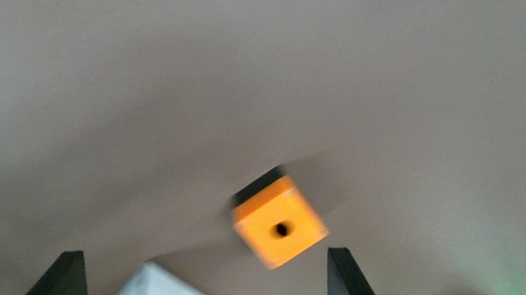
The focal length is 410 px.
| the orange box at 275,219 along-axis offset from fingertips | 285 mm |
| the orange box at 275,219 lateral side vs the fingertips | right |
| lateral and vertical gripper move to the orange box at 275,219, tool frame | right: 60 mm and down: 100 mm |
